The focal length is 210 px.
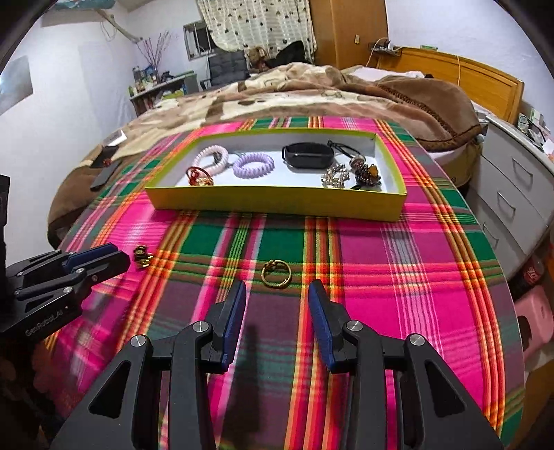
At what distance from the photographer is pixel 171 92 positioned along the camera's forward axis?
1.847m

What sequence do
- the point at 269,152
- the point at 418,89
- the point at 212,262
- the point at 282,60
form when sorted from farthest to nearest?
the point at 282,60
the point at 418,89
the point at 269,152
the point at 212,262

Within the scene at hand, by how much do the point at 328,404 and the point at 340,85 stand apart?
130.9 cm

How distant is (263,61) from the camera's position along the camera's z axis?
183.5cm

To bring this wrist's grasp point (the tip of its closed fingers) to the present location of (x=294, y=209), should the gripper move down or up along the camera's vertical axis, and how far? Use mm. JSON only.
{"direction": "up", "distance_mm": 57}

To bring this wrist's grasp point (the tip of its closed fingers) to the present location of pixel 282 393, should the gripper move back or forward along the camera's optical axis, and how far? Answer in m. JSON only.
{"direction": "back", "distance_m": 0.030}

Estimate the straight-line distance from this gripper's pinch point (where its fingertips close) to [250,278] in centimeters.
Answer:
3.7

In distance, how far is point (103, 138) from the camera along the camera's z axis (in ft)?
4.489

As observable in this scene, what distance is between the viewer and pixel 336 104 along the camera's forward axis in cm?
66.7

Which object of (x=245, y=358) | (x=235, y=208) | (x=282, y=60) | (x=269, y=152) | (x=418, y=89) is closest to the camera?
(x=245, y=358)

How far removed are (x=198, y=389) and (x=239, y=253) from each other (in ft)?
0.439

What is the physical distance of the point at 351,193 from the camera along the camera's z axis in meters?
0.170

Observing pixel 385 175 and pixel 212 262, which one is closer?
pixel 212 262

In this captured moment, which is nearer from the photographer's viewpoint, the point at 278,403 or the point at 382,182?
the point at 278,403

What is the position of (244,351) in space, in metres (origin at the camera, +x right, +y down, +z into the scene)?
(-0.020, 0.077, 0.121)

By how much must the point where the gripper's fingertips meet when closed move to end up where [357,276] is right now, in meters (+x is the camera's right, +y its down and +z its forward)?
(0.061, -0.003, 0.021)

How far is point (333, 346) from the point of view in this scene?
0.072 meters

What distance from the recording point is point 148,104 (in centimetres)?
187.1

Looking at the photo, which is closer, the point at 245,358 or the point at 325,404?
the point at 325,404

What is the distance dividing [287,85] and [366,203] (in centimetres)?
108.4

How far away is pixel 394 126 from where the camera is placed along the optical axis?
362mm

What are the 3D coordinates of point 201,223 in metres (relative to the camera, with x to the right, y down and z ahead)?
(-0.077, -0.009, 0.211)

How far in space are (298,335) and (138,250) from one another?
169 millimetres

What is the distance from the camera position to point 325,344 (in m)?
0.077

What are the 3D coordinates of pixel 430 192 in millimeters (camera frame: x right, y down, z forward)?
(187, -48, 206)

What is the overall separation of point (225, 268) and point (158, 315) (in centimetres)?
6.9

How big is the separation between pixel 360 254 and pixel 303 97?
2.794 ft
